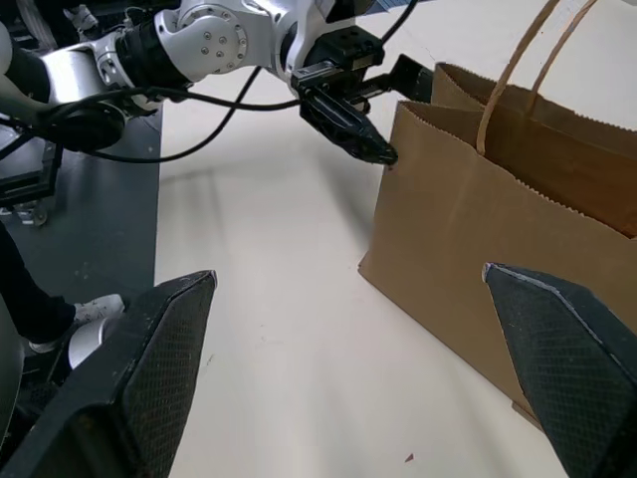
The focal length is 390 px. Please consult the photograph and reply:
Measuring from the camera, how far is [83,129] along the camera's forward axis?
32.8 centimetres

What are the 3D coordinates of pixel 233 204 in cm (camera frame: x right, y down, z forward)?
(-7.9, -3.3, 38.6)

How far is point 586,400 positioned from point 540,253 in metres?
0.12

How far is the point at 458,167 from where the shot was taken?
206mm

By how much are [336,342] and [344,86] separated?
0.19 meters

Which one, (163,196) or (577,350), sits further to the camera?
(163,196)

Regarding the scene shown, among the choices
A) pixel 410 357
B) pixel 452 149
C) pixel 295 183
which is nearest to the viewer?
pixel 452 149

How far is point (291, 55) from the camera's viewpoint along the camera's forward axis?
0.939 ft

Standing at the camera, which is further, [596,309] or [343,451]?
[343,451]

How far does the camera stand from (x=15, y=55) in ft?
0.96

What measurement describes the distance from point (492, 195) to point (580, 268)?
53 mm

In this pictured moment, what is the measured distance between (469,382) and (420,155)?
16.3cm

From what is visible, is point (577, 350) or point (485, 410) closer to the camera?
point (577, 350)

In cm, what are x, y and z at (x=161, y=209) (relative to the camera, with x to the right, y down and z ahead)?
(-15.1, -2.9, 38.9)

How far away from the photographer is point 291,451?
253 mm

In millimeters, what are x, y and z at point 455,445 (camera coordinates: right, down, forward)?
(91, 133, 250)

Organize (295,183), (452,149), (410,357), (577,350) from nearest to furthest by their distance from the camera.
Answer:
(577,350) → (452,149) → (410,357) → (295,183)

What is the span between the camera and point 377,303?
31.5 cm

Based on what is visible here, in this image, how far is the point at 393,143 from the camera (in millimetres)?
235

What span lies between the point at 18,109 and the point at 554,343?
375 mm

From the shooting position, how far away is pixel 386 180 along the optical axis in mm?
252

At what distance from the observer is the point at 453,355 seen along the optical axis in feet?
0.93
